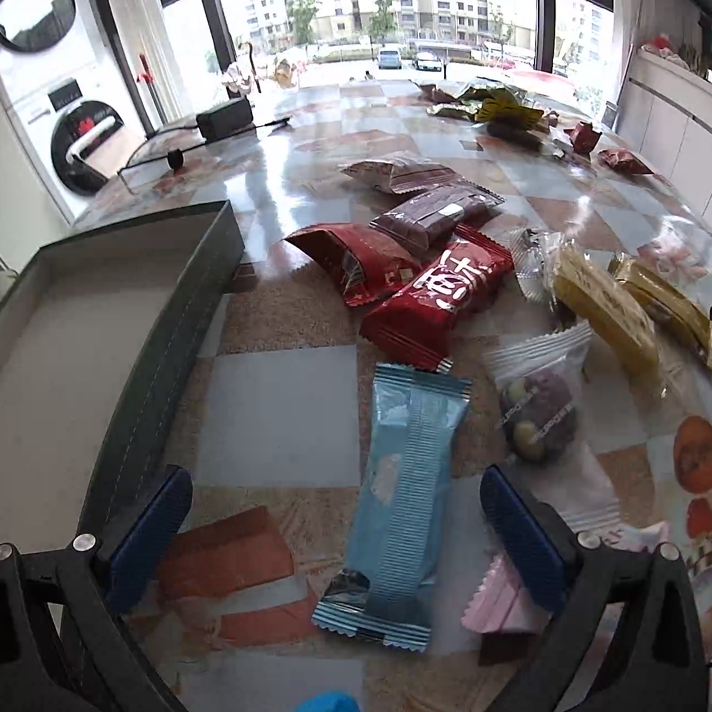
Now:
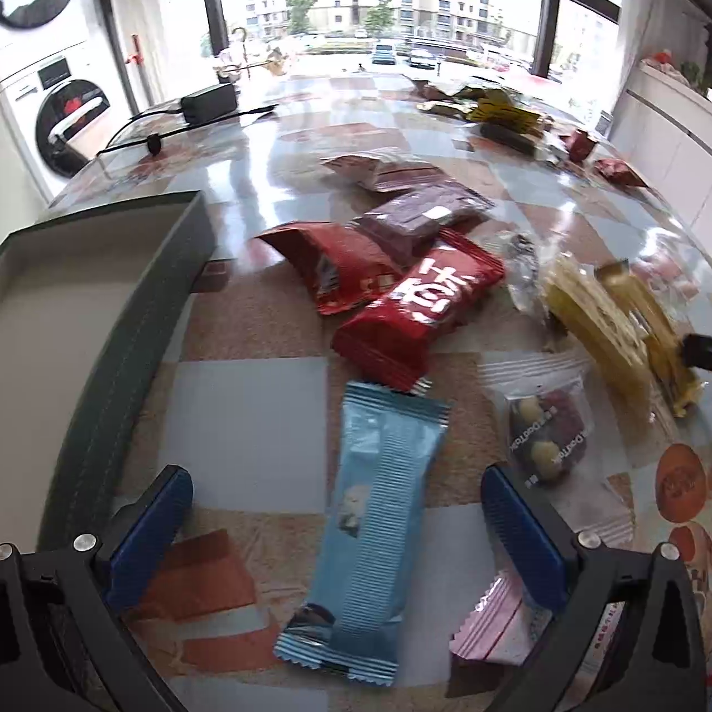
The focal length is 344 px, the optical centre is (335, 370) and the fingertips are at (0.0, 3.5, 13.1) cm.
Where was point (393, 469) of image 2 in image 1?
[420, 440]
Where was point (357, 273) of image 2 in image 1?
[380, 268]
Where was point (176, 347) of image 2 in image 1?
[212, 343]
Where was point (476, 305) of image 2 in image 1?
[492, 292]
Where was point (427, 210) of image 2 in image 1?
[440, 207]
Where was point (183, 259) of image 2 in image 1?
[215, 263]
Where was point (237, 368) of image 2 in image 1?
[272, 359]
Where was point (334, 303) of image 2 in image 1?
[360, 296]
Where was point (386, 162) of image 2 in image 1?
[400, 165]
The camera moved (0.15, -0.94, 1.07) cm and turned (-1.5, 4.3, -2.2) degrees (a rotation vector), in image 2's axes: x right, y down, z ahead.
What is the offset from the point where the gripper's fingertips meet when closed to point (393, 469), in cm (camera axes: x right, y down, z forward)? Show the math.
In image 1: (420, 440)
Lens distortion: small
With the camera's turn undone = (420, 440) rotated by (1.5, -4.3, 2.2) degrees = (390, 432)
Parallax in y = 432 - 469 = -37 px
Pixels from centre = 432 - 370 = 62 px
Depth = (focal length * move down - pixels from centre * move ahead) / parallax = (344 * (-0.94) - 62 * 1.07) / (-37) = (-323.36 - 66.34) / (-37) = -389.7 / (-37) = 10.5 cm
Right of the camera = (x - centre x) * depth / focal length = (393 - 335) * 10.5 / 344 = 1.8 cm
Down from the camera = (y - centre y) * depth / focal length = (469 - 370) * 10.5 / 344 = 3.0 cm
Offset = (right, down, depth) - fingertips = (1.8, 3.0, 10.5) - (0.0, 3.5, 13.1) = (1.8, -0.5, -2.6) cm
Between the fingers? maybe
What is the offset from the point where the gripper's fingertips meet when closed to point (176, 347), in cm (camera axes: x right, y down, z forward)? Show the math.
In image 1: (212, 343)
Lens distortion: small
With the camera's turn undone = (212, 343) rotated by (1.5, -4.3, 2.2) degrees = (183, 328)
Parallax in y = 328 - 347 = -19 px
Pixels from centre = 328 - 370 = -42 px
Depth = (focal length * move down - pixels from centre * move ahead) / parallax = (344 * (-0.94) - (-42) * 1.07) / (-19) = (-323.36 - (-44.94)) / (-19) = -278.42 / (-19) = 14.7 cm
Right of the camera: about -7.3 cm
Down from the camera: about -1.1 cm
Offset = (right, down, depth) - fingertips = (-7.3, -1.1, 14.7) - (0.0, 3.5, 13.1) = (-7.3, -4.6, 1.6) cm
Between the fingers? no
